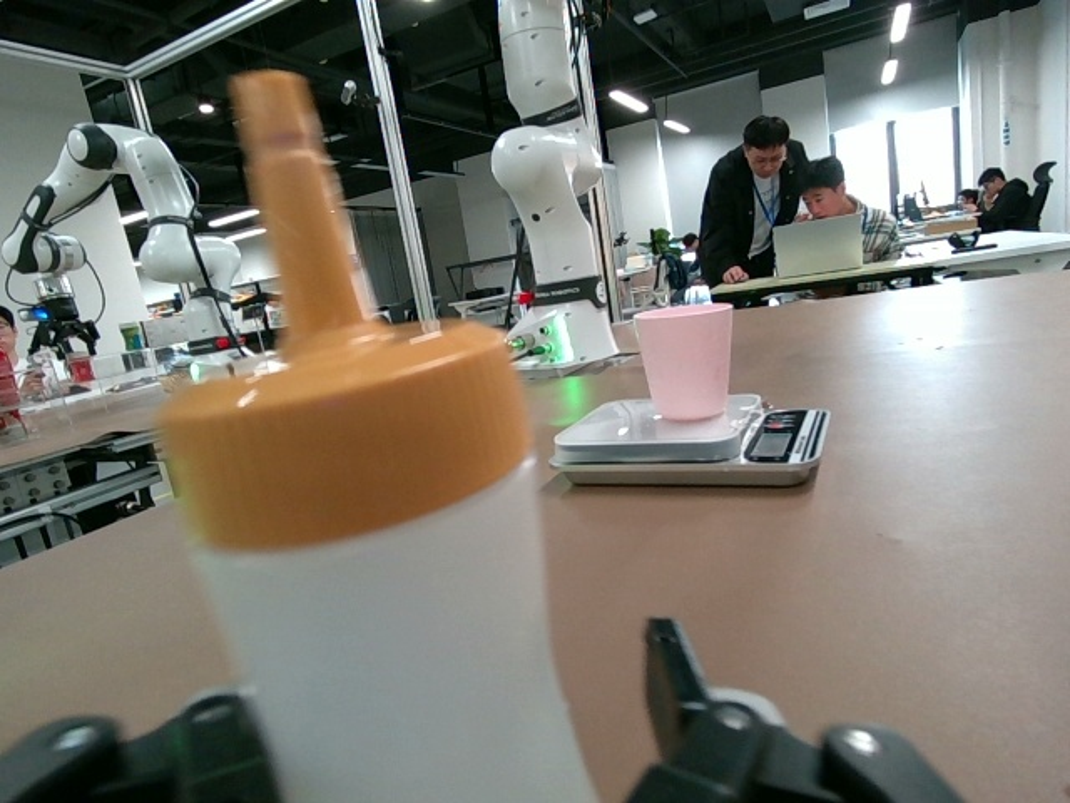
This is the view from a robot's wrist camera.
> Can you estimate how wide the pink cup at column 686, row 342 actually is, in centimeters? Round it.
6 centimeters
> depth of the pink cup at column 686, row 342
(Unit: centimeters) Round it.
48 centimeters
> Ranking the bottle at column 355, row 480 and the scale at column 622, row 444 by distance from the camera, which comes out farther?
the scale
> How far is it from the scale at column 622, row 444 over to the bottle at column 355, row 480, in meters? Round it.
0.41 meters
